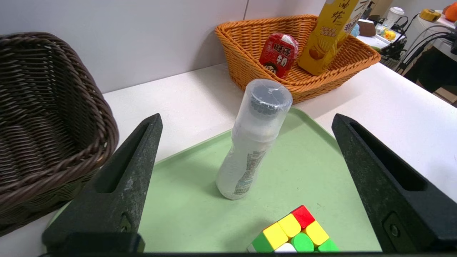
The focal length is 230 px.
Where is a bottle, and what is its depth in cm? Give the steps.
Position in the image: (250, 149)
Edges: (231, 133), (271, 146)
Span in the image = √((271 - 231)² + (146 - 133)²) = 42 px
Physical span ≈ 3.7 cm
Distance = focal length × physical span / span in the image = 230 × 3.7 / 42 = 20.3 cm
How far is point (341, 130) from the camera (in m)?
0.114
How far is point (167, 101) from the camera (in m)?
0.375
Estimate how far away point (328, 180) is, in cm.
32.1
